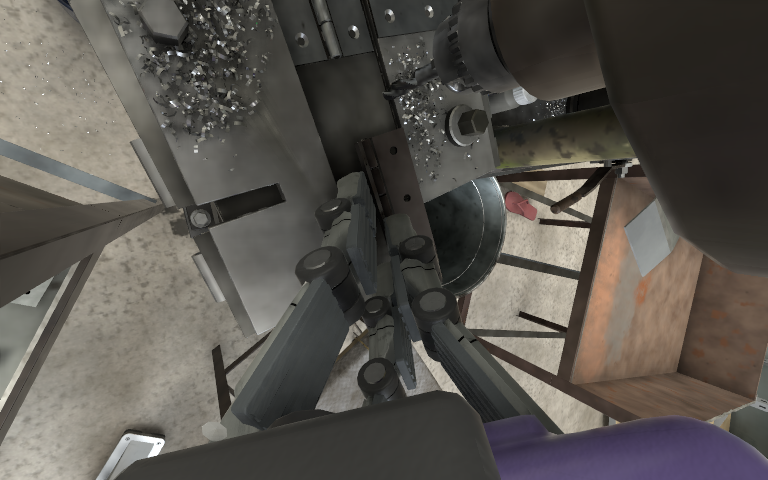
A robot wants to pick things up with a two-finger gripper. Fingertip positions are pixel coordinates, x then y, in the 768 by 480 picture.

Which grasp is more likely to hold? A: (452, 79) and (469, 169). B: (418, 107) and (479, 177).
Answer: A

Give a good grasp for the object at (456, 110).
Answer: [[454, 86], [466, 164]]

